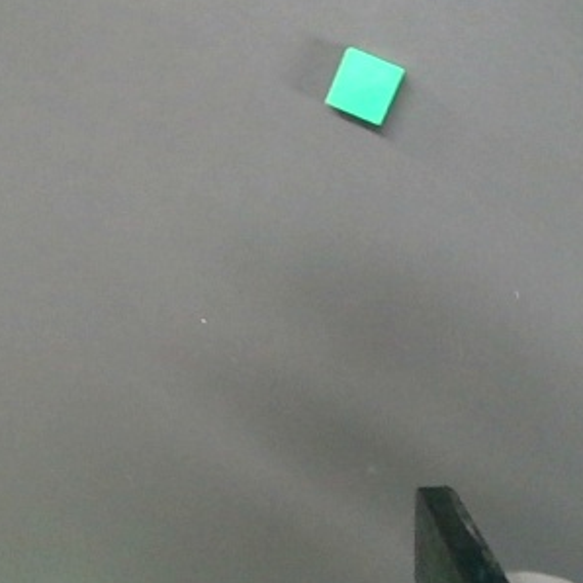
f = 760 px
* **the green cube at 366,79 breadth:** 39 mm
